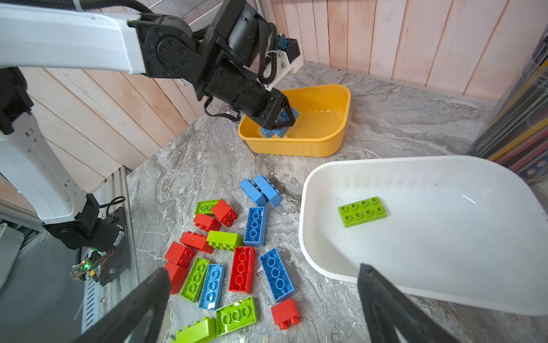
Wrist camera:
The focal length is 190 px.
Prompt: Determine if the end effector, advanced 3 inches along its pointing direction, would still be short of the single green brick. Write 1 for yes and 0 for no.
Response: 1

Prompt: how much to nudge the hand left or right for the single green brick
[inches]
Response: right: 6.5 inches

